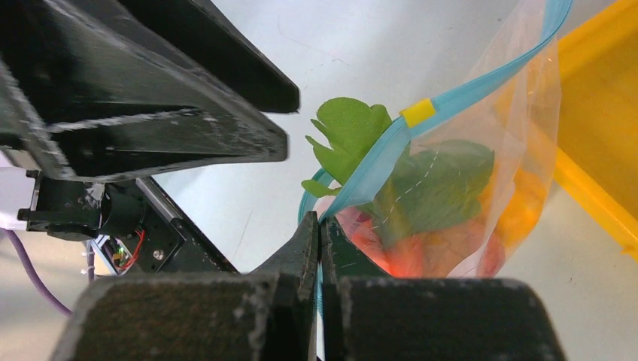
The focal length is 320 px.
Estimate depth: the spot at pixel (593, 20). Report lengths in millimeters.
Somewhere near 308 millimeters.
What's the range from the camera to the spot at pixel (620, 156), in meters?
The spot at pixel (620, 156) sits about 0.320 meters away.
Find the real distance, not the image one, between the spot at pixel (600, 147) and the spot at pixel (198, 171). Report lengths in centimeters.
Approximately 49.7 centimeters.
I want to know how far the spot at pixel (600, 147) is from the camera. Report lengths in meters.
Estimated at 0.328 meters.
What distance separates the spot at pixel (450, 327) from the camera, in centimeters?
About 3.2 centimeters.
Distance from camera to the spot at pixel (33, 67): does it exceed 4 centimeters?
yes
